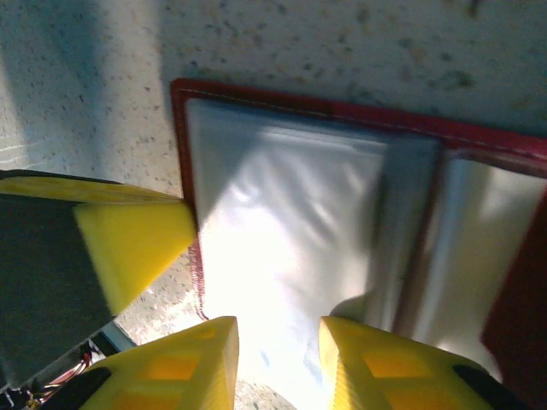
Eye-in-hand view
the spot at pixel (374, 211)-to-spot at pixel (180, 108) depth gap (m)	0.044
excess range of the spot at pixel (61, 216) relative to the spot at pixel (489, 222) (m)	0.026
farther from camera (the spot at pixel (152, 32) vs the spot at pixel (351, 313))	spot at pixel (152, 32)
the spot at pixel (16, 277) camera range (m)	0.088
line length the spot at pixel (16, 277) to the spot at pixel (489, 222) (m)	0.113
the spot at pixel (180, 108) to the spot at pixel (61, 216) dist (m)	0.051
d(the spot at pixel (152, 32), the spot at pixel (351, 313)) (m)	0.108
